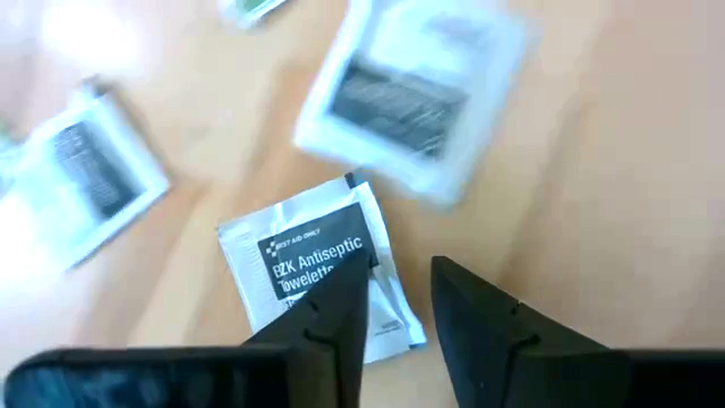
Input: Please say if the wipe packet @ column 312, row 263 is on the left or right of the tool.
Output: left
